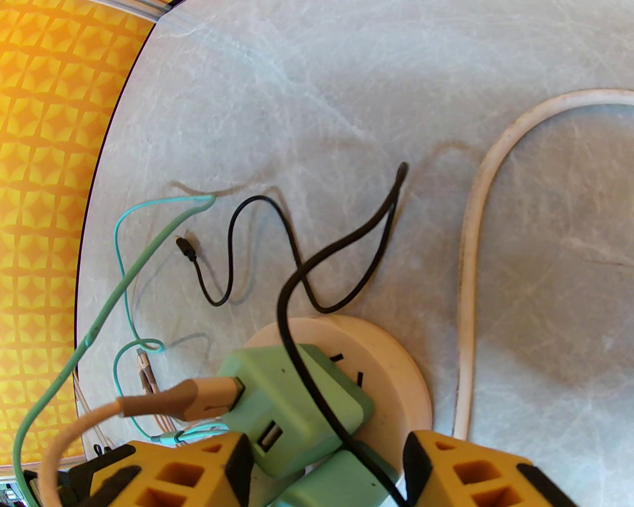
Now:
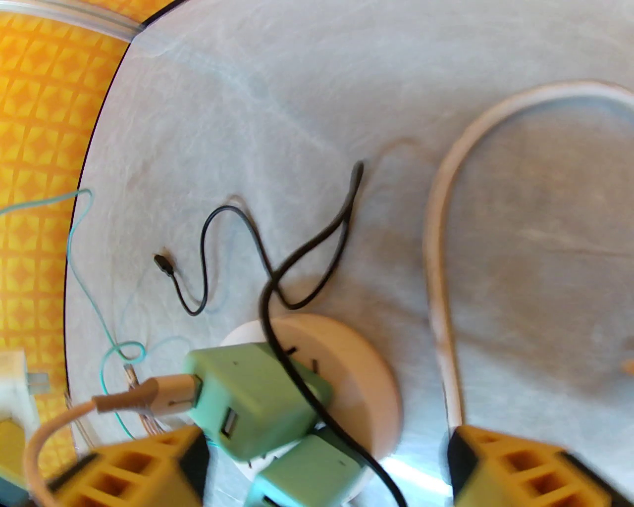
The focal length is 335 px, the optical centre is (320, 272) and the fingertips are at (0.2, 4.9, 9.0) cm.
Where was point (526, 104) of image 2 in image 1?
[574, 105]
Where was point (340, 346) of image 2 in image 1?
[376, 348]
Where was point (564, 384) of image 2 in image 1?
[592, 396]
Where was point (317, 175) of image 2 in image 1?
[357, 165]
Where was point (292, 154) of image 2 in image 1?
[330, 141]
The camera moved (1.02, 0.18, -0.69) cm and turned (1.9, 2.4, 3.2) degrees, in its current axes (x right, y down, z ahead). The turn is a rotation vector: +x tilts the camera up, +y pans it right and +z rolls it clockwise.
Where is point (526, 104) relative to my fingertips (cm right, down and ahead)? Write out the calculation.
Match in image 1: (574, 105)
Lens distortion: too large to triangulate
Estimated depth ≈ 11.1 cm
Right of the camera ≈ 9.2 cm
Down from the camera ≈ -7.5 cm
From the fingertips = (right, down, depth) − fingertips = (9.2, -7.5, 11.1) − (0.2, 4.9, 9.0) = (9.0, -12.4, 2.1) cm
Would the fingertips close on that exact spot? no
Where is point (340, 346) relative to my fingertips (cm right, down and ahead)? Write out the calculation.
Match in image 1: (376, 348)
Lens distortion: small
Corrected for the turn = (376, 348) rotated by (-1.9, -2.4, -3.2) degrees = (367, 356)
Disparity in x = 367 − 340 = 27 px
Pixels from centre = 367 − 320 = 47 px
Depth = (focal length × move right − pixels from centre × move ahead) ÷ disparity = (335 × 1.02 − 47 × (-0.69)) ÷ 27 = (341.7 − (-32.43)) ÷ 27 = 374.13 ÷ 27 = 13.9 cm
Right of the camera = (x − centre x) × depth ÷ focal length = (340 − 320) × 13.9 ÷ 335 = 0.8 cm
Down from the camera = (y − centre y) × depth ÷ focal length = (346 − 272) × 13.9 ÷ 335 = 3.1 cm
From the fingertips = (right, down, depth) − fingertips = (0.8, 3.1, 13.9) − (0.2, 4.9, 9.0) = (0.6, -1.8, 4.9) cm
Would the fingertips close on that exact spot? no
